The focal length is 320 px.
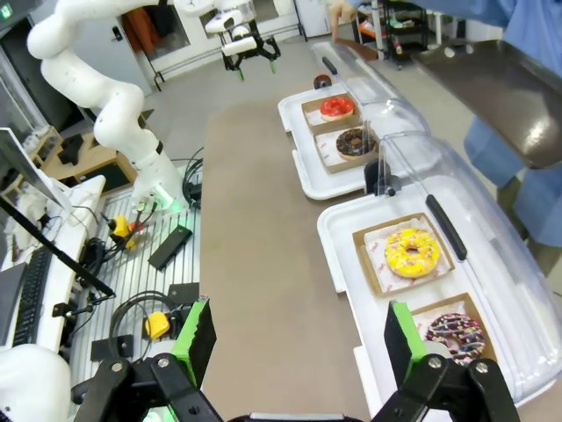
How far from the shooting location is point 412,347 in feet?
0.32

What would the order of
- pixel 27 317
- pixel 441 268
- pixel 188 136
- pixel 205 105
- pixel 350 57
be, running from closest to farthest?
pixel 441 268, pixel 350 57, pixel 27 317, pixel 188 136, pixel 205 105

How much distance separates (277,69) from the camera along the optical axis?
3.21m

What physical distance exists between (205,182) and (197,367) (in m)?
0.75

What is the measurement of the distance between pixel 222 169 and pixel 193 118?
2380 millimetres

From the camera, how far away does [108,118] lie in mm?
725

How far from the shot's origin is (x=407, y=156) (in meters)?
0.44

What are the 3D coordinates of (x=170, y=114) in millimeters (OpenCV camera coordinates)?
(-1195, -1121, 3164)

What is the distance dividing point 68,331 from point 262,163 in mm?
775

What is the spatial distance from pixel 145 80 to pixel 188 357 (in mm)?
4354

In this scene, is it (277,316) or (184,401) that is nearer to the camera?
(184,401)

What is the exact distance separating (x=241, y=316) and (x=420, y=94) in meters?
2.45

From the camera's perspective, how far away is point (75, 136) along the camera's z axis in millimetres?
2663

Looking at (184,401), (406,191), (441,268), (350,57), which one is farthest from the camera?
(350,57)

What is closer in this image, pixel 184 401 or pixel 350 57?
pixel 184 401

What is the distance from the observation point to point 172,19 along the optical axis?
3344mm

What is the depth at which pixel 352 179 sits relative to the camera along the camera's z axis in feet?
2.18

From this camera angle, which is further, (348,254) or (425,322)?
(348,254)

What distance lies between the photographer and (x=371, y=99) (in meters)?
0.55

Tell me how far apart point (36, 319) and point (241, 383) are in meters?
0.77

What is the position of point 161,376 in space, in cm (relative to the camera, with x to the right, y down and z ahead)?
(-3.8, 4.9, 8.6)

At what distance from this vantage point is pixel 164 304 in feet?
2.48

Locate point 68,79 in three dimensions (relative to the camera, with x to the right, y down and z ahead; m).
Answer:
(-0.554, -0.363, 0.641)
